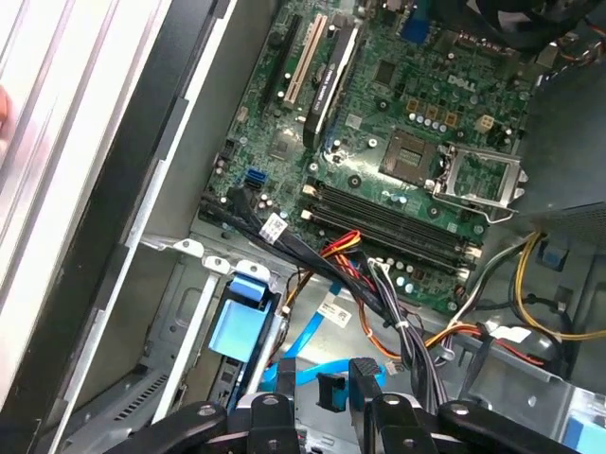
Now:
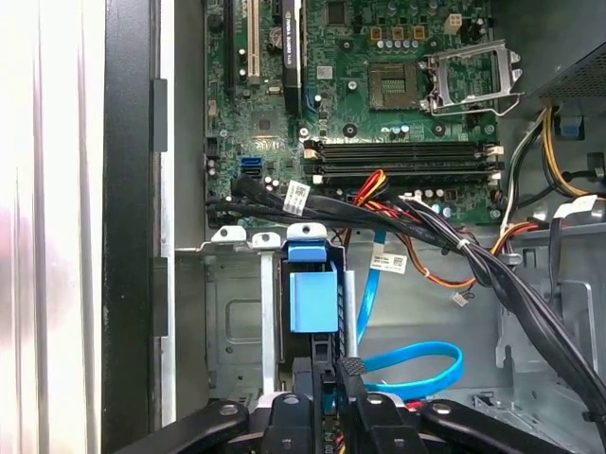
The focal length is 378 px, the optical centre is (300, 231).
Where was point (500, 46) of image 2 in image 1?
[515, 162]
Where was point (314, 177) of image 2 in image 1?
[304, 212]
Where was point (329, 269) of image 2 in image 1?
[262, 308]
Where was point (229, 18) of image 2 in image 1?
[289, 41]
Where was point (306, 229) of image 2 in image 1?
[254, 268]
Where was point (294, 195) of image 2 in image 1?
[272, 226]
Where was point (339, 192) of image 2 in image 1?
[321, 233]
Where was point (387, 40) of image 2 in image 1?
[420, 115]
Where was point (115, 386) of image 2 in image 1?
[45, 335]
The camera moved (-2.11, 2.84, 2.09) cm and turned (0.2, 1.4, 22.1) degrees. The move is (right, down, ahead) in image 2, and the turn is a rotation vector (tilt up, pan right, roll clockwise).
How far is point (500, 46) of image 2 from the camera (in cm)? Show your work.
Match in image 1: (515, 162)
Lens distortion: small
Without the rotation = (515, 162) rotated by (-0.2, -1.4, -22.1) degrees = (462, 91)
Disparity in y = 91 - 46 = 45 px
Pixels from centre = 91 - 231 = -140 px
Depth = (focal length * move down - pixels from centre * move ahead) / disparity = (378 * 2.84 - (-140) * 2.09) / 45 = (1073.52 - (-292.6)) / 45 = 1366.12 / 45 = 30.4 cm
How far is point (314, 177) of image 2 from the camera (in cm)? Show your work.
Match in image 1: (304, 212)
Lens distortion: small
Without the rotation = (304, 212) rotated by (-0.2, -1.4, -22.1) degrees = (288, 215)
Disparity in y = 215 - 177 = 38 px
Pixels from centre = 215 - 231 = -16 px
Depth = (focal length * move down - pixels from centre * move ahead) / disparity = (378 * 2.84 - (-16) * 2.09) / 38 = (1073.52 - (-33.44)) / 38 = 1106.96 / 38 = 29.1 cm
